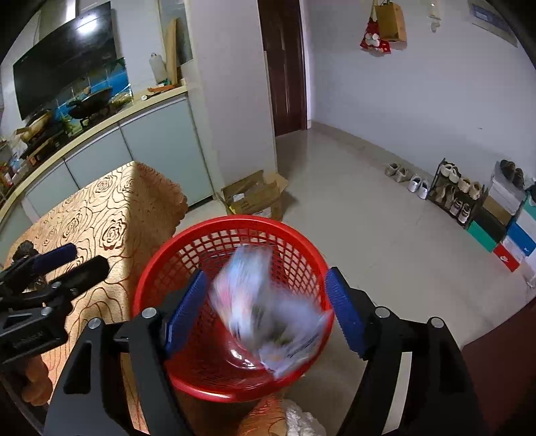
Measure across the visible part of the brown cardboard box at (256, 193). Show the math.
Actual size ≈ 29.3 cm
Endpoints: (222, 189), (280, 196)
Size in pixels = sqrt((280 - 222)^2 + (196 - 189)^2) = 58 px
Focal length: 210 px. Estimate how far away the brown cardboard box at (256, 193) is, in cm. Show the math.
Depth = focal length * actual size / size in pixels = 210 * 29.3 / 58 = 106.1 cm
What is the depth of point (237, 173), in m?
1.025
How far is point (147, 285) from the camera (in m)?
0.193
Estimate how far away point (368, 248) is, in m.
0.974
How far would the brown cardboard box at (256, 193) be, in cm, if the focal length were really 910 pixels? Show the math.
Depth = focal length * actual size / size in pixels = 910 * 29.3 / 58 = 459.7 cm
